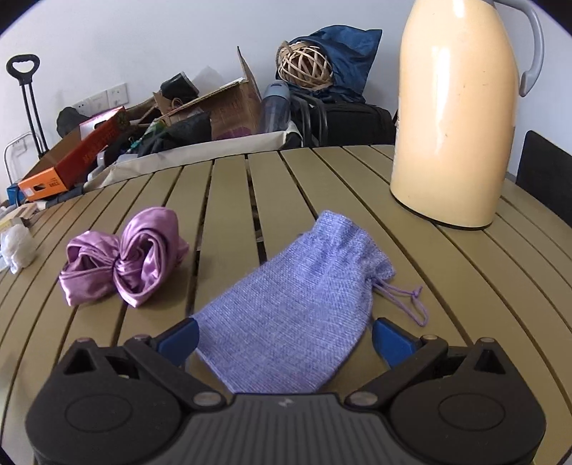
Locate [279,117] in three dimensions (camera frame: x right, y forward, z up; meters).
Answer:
(-0.019, 0.556, 0.325)

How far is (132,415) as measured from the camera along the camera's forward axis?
44mm

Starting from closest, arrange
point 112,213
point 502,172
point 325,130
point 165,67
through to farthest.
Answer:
point 502,172, point 112,213, point 325,130, point 165,67

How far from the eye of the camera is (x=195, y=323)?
12.2 cm

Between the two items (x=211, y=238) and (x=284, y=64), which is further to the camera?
(x=284, y=64)

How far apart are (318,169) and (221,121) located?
33.2cm

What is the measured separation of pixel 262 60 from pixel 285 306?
0.97 m

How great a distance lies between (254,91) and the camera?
2.010ft

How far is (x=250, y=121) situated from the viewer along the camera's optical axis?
1.874 ft

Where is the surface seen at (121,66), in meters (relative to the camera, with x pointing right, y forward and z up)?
(-0.636, 0.662, 0.731)

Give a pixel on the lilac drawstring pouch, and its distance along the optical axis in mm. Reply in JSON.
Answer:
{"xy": [297, 311], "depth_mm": 171}

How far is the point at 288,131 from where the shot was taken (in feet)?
1.66

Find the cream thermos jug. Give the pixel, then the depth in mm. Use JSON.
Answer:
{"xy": [454, 118], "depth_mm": 183}

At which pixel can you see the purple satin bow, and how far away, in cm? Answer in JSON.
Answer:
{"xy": [125, 258], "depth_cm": 17.3}

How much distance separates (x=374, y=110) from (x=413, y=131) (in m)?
0.53

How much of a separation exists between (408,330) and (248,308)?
4.22 inches

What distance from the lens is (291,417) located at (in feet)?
0.16

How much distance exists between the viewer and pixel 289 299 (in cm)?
18.0

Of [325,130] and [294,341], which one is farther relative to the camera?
[325,130]

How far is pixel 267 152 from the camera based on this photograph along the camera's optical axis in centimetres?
46.6
